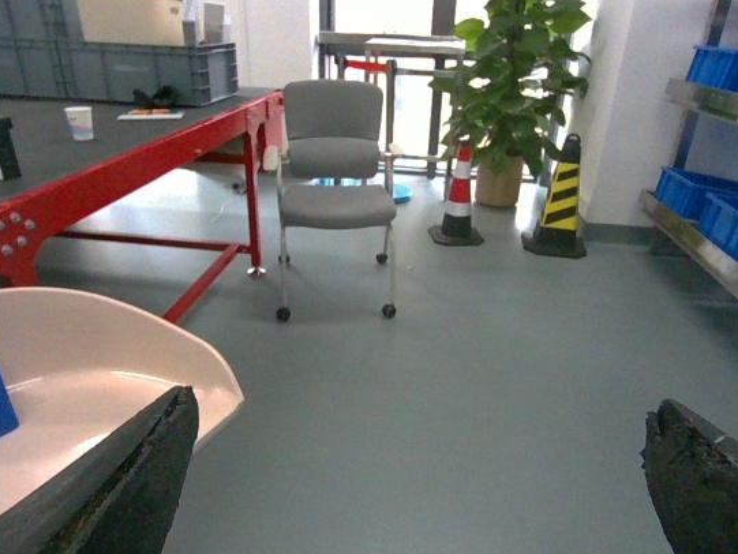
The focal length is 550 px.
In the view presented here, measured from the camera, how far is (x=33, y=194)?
112.4 centimetres

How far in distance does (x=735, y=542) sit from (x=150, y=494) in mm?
84

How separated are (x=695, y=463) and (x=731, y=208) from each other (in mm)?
2508

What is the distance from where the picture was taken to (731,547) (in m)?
0.075

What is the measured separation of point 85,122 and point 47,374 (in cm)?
149.9

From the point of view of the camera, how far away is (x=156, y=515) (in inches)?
3.28

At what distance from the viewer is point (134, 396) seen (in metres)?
0.317

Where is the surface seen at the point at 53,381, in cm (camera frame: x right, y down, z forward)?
(-19.1, 6.3, 32.7)

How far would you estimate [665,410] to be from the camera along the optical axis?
0.093 m

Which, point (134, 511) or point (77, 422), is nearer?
point (134, 511)

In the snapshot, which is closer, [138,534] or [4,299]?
[138,534]

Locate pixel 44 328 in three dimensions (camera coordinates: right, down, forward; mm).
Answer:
(-197, 31, 329)

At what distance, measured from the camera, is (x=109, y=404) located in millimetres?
313

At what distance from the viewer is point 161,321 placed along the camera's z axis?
32.8cm

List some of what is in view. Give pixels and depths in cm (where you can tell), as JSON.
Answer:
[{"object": "potted plant", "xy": [512, 56]}, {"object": "grey office chair", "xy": [333, 165]}, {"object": "tray", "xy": [90, 374], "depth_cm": 33.2}]

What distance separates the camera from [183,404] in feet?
0.299

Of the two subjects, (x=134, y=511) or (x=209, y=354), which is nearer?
(x=134, y=511)

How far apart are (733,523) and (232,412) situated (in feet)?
0.909
